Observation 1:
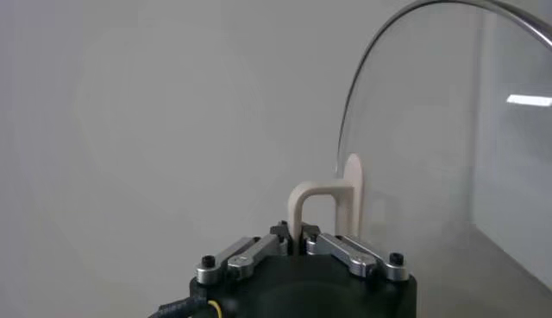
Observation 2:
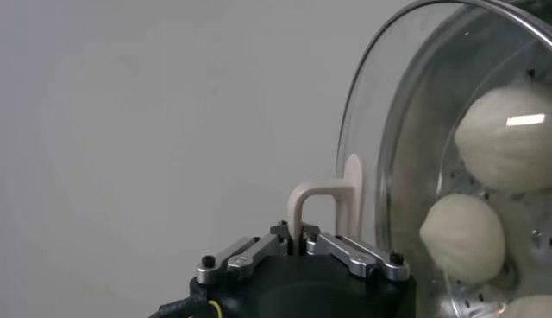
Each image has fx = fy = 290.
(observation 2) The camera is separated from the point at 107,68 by 50 centimetres.
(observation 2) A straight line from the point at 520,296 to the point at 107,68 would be 62 centimetres long.
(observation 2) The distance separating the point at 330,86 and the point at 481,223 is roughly 32 centimetres.
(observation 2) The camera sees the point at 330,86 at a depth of 49 centimetres.
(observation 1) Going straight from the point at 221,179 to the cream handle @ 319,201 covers 22 centimetres.
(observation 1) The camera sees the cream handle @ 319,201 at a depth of 64 centimetres.
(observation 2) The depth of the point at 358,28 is 48 centimetres.
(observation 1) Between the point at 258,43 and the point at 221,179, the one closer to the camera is the point at 258,43.
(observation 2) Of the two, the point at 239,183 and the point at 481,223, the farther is the point at 239,183.
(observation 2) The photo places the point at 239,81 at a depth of 49 centimetres.
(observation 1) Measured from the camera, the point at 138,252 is 72 centimetres away.
